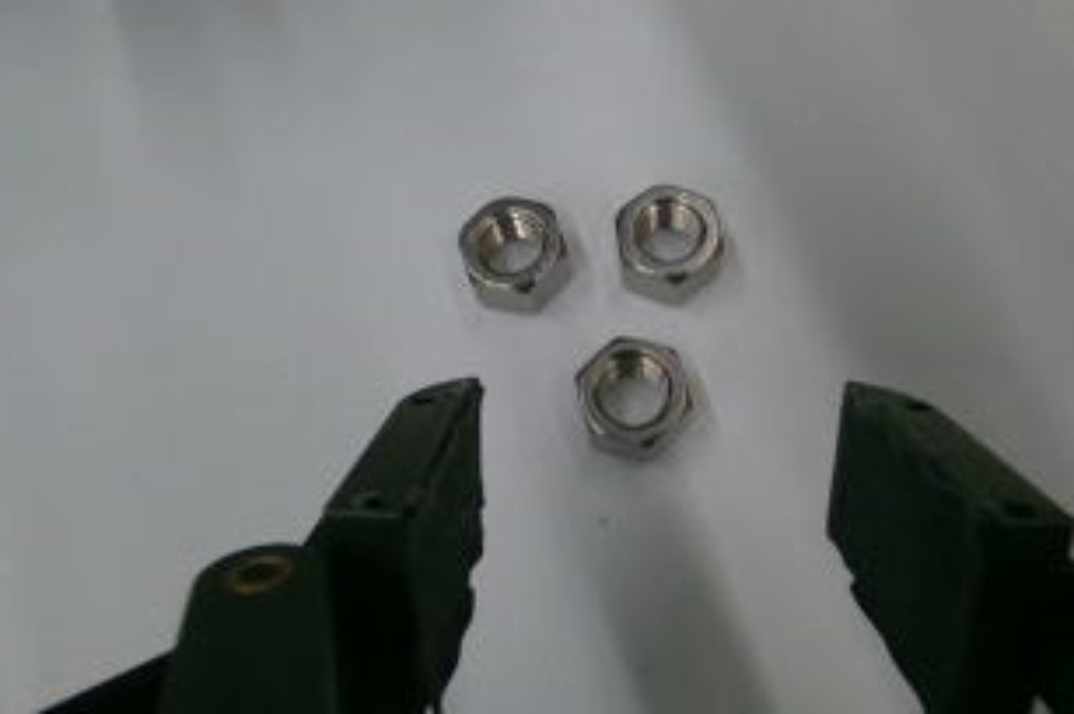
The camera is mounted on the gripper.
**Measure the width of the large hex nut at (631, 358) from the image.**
2.2 cm

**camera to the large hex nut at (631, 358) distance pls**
15.6 cm

